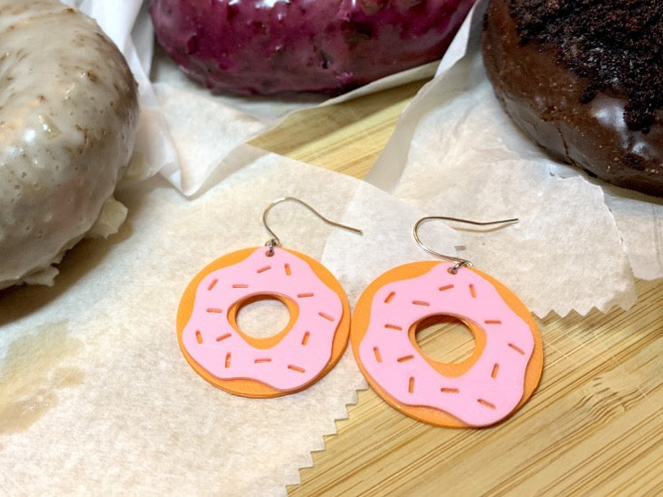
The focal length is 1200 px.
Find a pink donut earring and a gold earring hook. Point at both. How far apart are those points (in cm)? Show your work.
Pink donut earring: at (429, 376), depth ≈ 23.6 cm
Gold earring hook: at (454, 220), depth ≈ 26.2 cm
Gap in the image plane ≈ 3.1 cm
Depth gap = 26.2 − 23.6 = 2.6 cm
Distance = √(gap in the image plane² + depth gap²) = √(3.1² + 2.6²) = 4.0 cm
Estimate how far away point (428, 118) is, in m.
0.293
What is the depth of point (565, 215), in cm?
25.8
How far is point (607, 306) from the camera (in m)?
0.242
